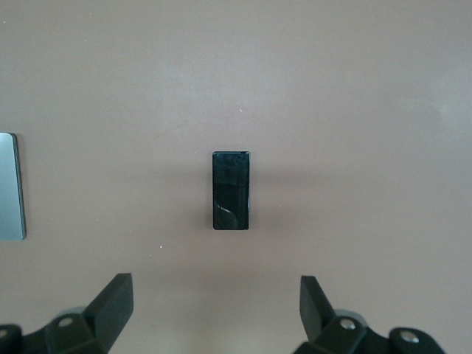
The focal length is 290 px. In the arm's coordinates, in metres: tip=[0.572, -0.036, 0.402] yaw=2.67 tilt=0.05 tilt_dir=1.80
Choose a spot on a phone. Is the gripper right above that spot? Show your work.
Phone: at (230, 164)
Going straight down, the gripper lands at: (223, 178)
Offset right in the picture: about 0.014 m
Offset up in the picture: about 0.028 m
Picture right, in the arm's axes = (cos(yaw), sin(yaw)) = (cos(2.67), sin(2.67)) = (-0.891, 0.454)
Picture up, in the arm's axes = (-sin(yaw), cos(yaw)) = (-0.454, -0.891)
Move = offset right * picture right + offset up * picture up = 0.014 * (-0.891, 0.454) + 0.028 * (-0.454, -0.891) = (-0.025, -0.019) m
Goal = tip + move = (0.572, -0.036) + (-0.025, -0.019) = (0.547, -0.055) m
Length of the move = sqrt((-0.025)^2 + (-0.019)^2) = 0.031 m
Lined up (within 0.02 m)? 0.031 >= 0.02, so no
